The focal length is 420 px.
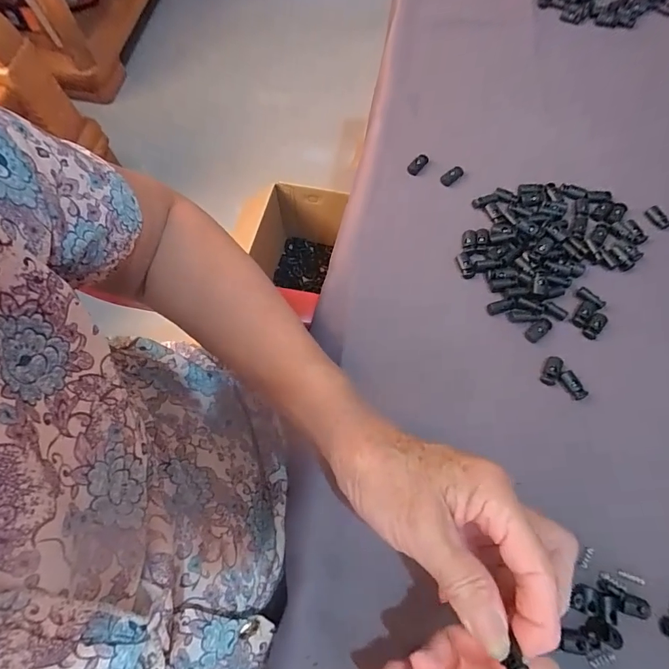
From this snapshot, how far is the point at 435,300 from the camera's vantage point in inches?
16.28

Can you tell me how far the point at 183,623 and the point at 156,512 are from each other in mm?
69

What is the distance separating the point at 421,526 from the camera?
7.65 inches

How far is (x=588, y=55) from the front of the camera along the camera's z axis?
0.45 metres

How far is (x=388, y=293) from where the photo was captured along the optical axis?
0.41 meters

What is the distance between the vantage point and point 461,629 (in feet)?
0.66

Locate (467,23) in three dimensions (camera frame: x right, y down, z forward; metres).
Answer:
(0.147, -0.345, 0.466)

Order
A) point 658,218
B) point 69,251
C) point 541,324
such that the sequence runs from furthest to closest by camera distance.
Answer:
1. point 658,218
2. point 541,324
3. point 69,251

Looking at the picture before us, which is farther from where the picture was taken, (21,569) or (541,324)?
(541,324)

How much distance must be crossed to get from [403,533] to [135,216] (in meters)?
0.24

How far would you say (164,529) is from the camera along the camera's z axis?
0.22 meters

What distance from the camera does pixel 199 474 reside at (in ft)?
0.89

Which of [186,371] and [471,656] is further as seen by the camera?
[186,371]

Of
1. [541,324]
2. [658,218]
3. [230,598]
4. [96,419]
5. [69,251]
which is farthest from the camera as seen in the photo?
[658,218]

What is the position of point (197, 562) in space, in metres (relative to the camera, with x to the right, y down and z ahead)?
(-0.081, 0.134, 0.247)

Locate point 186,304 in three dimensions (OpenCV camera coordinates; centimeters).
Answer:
(-10.6, -2.1, 30.2)

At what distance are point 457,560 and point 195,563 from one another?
0.498 feet

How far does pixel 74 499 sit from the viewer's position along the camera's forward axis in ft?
0.58

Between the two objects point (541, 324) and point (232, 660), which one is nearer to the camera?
point (232, 660)

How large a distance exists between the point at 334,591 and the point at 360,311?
0.25 meters

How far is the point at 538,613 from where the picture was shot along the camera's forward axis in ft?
0.59

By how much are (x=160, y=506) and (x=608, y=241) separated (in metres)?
0.38

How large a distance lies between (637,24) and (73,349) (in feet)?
2.07
